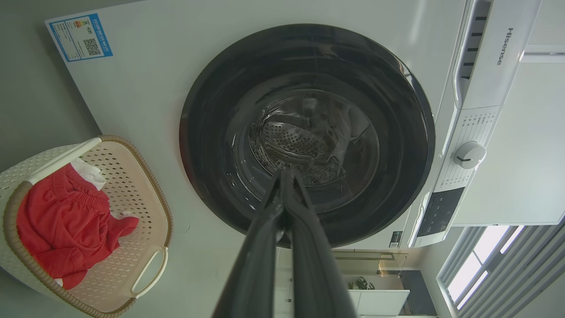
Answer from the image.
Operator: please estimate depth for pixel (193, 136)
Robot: The estimated depth of pixel (193, 136) from the camera is 411 mm.
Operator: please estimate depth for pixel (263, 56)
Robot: The estimated depth of pixel (263, 56) from the camera is 341 mm.
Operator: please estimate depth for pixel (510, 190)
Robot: The estimated depth of pixel (510, 190) from the camera is 508 mm.
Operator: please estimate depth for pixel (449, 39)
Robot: The estimated depth of pixel (449, 39) from the camera is 319 mm.
